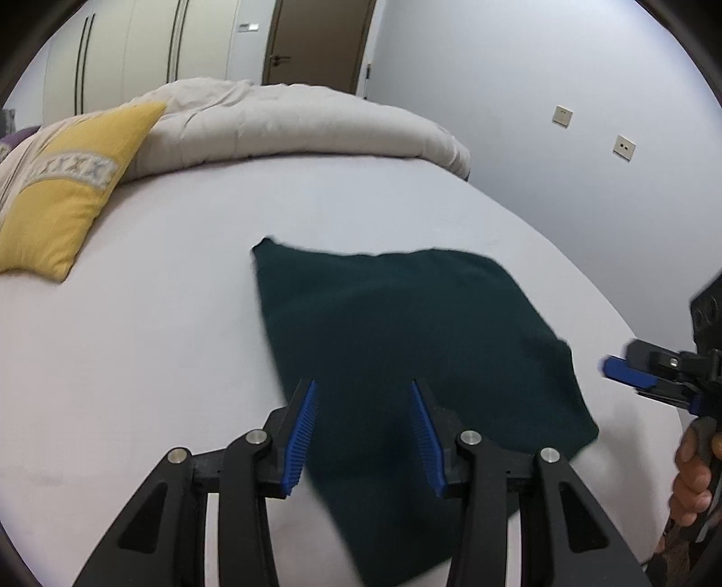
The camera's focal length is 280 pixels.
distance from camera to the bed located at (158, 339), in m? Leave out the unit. 0.202
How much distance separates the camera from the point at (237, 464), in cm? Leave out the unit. 6.2
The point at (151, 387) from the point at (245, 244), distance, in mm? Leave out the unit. 205
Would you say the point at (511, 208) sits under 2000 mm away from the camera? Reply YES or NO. YES.
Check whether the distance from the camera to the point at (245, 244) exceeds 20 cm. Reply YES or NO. YES.
